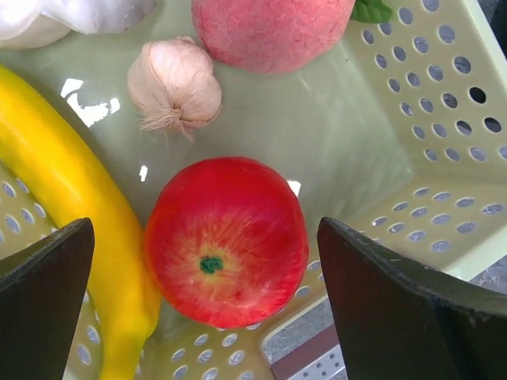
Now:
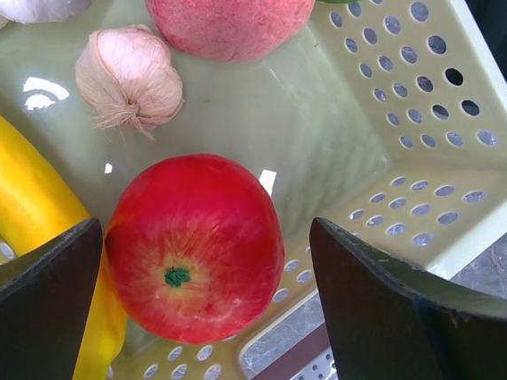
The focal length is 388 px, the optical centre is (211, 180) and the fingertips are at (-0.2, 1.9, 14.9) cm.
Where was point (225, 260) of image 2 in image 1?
[255, 252]
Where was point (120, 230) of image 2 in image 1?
[161, 220]
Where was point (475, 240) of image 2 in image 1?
[491, 248]
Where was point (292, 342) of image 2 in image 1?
[311, 334]
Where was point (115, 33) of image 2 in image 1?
[165, 45]
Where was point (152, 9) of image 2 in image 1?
[198, 24]
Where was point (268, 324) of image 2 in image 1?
[289, 317]
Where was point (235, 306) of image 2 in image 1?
[262, 294]
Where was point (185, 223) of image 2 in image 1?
[221, 217]
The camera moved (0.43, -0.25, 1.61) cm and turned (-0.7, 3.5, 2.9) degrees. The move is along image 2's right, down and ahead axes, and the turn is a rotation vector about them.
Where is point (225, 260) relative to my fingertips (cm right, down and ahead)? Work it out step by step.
Match in image 1: (255, 252)
Lens distortion: small
Corrected for the turn = (255, 252) rotated by (0.7, -3.5, -2.9) degrees = (235, 245)
Disparity in y = 245 − 260 = -15 px
Pixels from centre = 245 − 180 = 65 px
Depth = (focal length × move down − pixels from centre × move ahead) / disparity = (388 × (-0.25) − 65 × 1.61) / (-15) = (-97 − 104.65) / (-15) = -201.65 / (-15) = 13.4 cm
Right of the camera = (x − centre x) × depth / focal length = (225 − 211) × 13.4 / 388 = 0.5 cm
Down from the camera = (y − centre y) × depth / focal length = (260 − 180) × 13.4 / 388 = 2.8 cm
Offset = (right, down, depth) − fingertips = (0.5, 2.8, 13.4) − (-0.2, 1.9, 14.9) = (0.7, 0.9, -1.5) cm
Would the fingertips close on that exact spot? yes
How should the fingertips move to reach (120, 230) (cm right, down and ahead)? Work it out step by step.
Match in image 1: (161, 220)
Lens distortion: small
Corrected for the turn = (161, 220) rotated by (0.7, -3.5, -2.9) degrees = (139, 219)
Disparity in x = 139 − 120 = 19 px
Pixels from centre = 139 − 211 = -72 px
Depth = (focal length × move right − pixels from centre × move ahead) / disparity = (388 × 0.43 − (-72) × 1.61) / 19 = (166.84 − (-115.92)) / 19 = 282.76 / 19 = 14.9 cm
Right of the camera = (x − centre x) × depth / focal length = (120 − 211) × 14.9 / 388 = -3.5 cm
Down from the camera = (y − centre y) × depth / focal length = (230 − 180) × 14.9 / 388 = 1.9 cm
Offset = (right, down, depth) − fingertips = (-3.5, 1.9, 14.9) − (-0.2, 1.9, 14.9) = (-3.3, 0.0, 0.0) cm
Would the fingertips close on that exact spot? maybe
